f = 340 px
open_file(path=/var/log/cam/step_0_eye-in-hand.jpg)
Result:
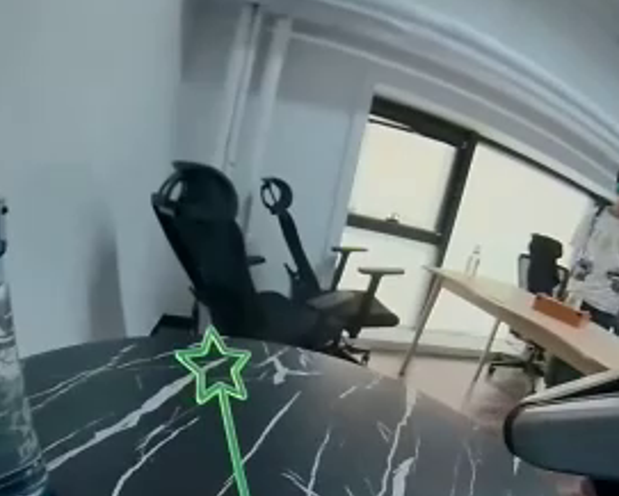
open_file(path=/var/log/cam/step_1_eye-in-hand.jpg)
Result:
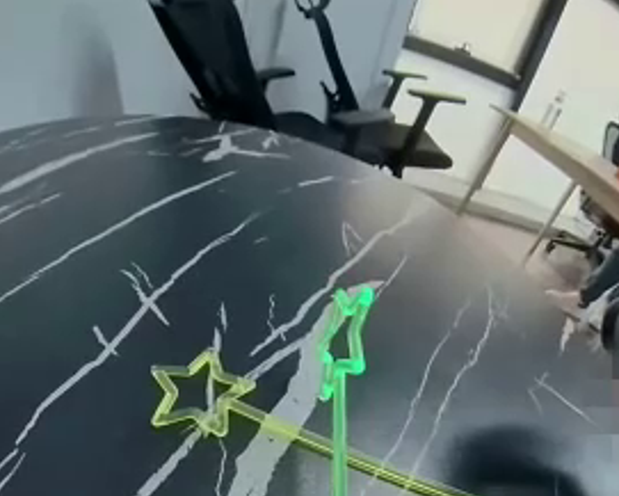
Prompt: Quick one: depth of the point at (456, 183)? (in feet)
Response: 8.0

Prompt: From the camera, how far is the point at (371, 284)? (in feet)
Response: 0.7

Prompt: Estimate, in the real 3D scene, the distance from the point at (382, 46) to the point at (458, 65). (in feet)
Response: 1.9

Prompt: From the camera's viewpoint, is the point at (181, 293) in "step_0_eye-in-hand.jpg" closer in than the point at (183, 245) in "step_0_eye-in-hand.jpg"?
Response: no

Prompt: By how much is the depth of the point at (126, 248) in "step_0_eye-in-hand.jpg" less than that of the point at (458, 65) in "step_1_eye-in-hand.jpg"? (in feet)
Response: 2.2

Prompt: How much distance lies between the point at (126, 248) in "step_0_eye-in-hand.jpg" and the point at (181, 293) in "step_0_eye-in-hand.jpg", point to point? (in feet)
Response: 2.8

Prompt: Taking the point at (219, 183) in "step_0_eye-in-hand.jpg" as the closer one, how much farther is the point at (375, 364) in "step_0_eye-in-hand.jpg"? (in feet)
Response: 3.9

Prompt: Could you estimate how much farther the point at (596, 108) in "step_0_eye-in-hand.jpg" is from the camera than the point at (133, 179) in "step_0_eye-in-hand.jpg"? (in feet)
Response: 1.6

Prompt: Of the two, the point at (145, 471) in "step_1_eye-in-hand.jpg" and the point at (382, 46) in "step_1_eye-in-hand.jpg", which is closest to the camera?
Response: point at (145, 471) in "step_1_eye-in-hand.jpg"

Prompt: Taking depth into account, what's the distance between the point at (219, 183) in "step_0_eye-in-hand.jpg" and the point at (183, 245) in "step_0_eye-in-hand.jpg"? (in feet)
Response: 1.1

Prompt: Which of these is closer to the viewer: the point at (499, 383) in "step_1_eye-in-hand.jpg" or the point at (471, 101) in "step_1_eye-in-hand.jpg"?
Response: point at (499, 383) in "step_1_eye-in-hand.jpg"

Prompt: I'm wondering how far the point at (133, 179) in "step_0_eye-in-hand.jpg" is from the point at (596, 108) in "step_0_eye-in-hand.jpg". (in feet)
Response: 9.0

